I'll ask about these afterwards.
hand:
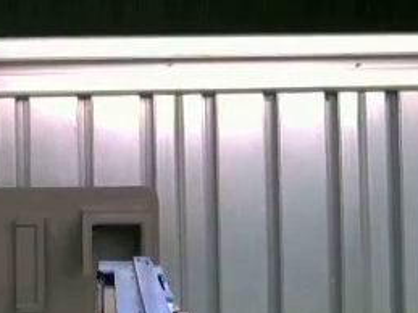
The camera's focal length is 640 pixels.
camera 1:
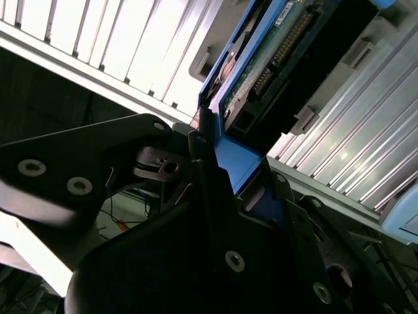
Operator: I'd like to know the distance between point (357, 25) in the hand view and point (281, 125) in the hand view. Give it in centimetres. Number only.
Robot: 91.5
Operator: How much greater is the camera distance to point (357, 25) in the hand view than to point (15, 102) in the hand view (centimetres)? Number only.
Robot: 88.4
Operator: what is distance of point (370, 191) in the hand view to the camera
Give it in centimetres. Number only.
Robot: 43.3
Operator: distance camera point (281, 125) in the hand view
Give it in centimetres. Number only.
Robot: 42.2
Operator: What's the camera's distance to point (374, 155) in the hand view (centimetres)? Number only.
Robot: 43.4
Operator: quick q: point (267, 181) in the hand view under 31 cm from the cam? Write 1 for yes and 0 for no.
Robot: 0
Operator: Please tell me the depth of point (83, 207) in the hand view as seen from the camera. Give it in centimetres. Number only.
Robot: 38.8
